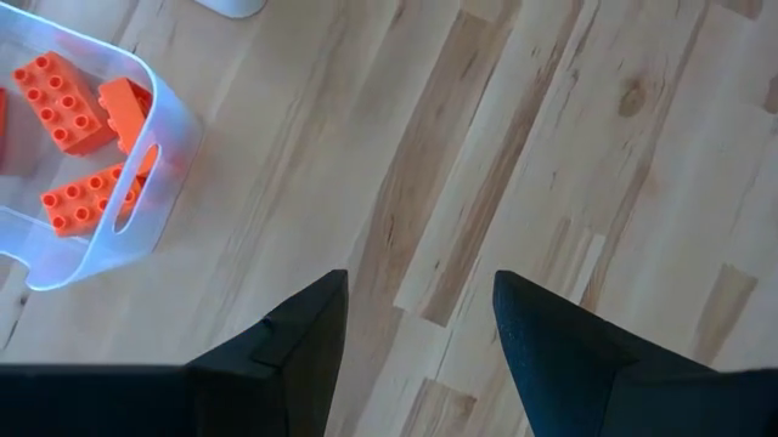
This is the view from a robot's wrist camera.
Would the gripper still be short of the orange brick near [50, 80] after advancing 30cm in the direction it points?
no

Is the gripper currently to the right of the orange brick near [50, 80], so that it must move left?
yes

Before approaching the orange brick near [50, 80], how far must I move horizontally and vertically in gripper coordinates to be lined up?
left 23.8cm, up 5.6cm

